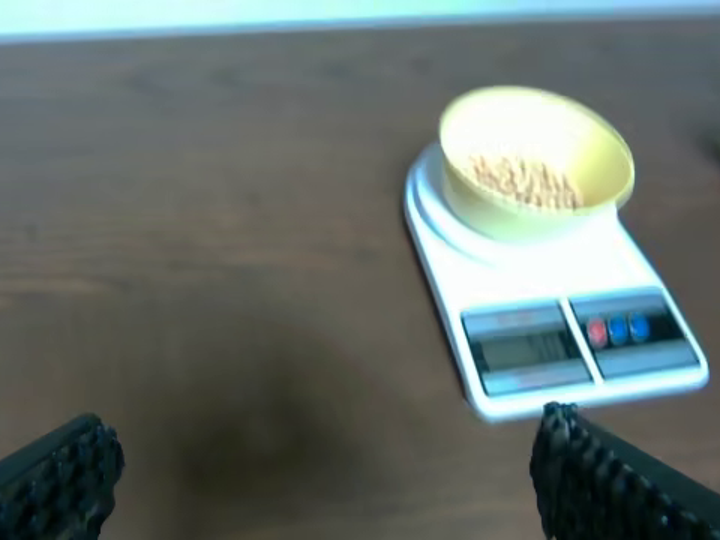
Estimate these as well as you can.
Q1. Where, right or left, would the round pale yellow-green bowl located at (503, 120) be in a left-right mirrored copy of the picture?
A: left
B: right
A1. A

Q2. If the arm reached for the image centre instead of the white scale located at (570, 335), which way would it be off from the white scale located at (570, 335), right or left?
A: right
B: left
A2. B

